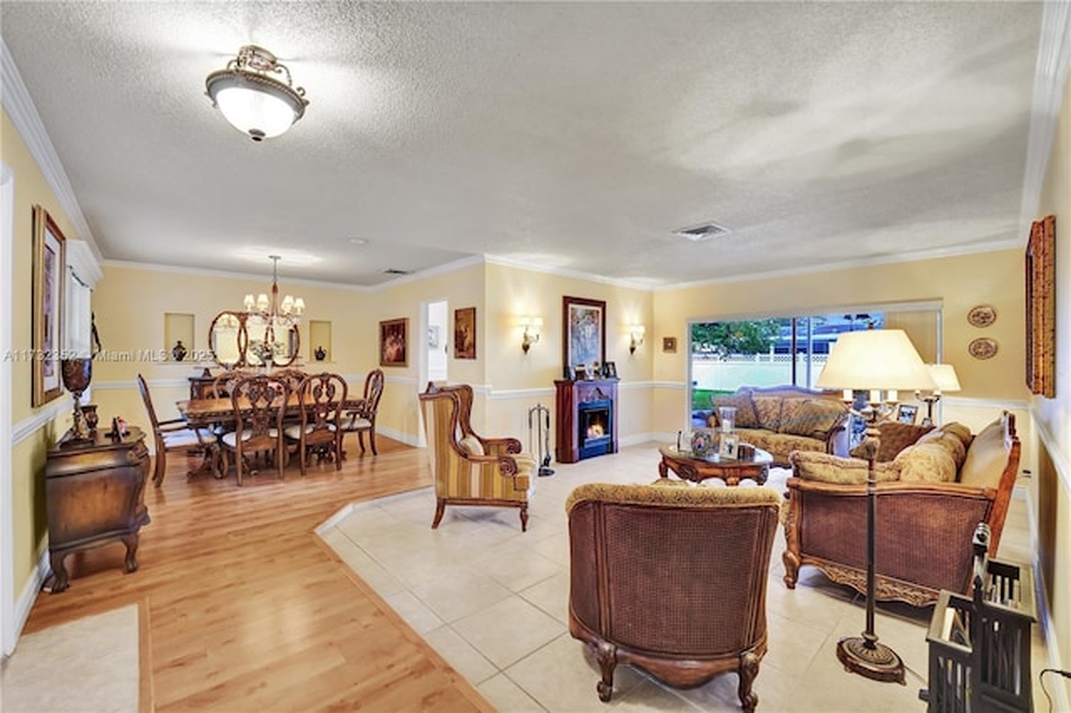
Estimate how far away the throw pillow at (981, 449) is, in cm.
254.7
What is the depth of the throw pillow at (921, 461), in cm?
252.7
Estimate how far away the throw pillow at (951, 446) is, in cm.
290.3
